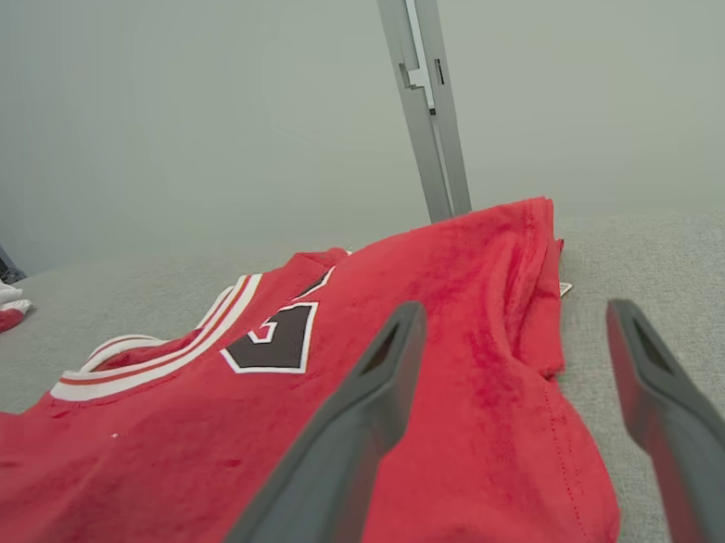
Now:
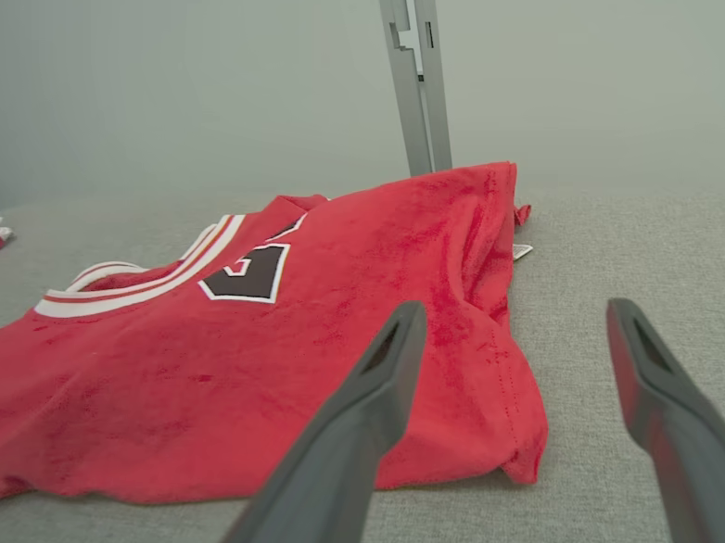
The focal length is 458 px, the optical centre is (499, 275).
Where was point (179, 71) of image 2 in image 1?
[195, 128]
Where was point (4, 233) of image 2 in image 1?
[23, 307]
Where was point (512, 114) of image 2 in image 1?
[528, 143]
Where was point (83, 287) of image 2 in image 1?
[98, 365]
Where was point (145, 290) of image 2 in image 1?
[163, 364]
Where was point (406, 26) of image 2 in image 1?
[415, 64]
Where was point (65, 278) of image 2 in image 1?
[81, 354]
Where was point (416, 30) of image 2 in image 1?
[426, 67]
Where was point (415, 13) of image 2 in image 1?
[423, 50]
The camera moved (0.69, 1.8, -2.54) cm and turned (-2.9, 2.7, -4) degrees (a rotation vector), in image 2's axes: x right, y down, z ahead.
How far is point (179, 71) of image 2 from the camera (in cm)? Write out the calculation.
In image 1: (195, 128)
Lens distortion: too large to triangulate
Depth ≈ 74.0 cm
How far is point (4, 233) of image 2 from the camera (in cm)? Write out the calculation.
In image 1: (23, 307)
Lens distortion: too large to triangulate
Depth ≈ 42.4 cm
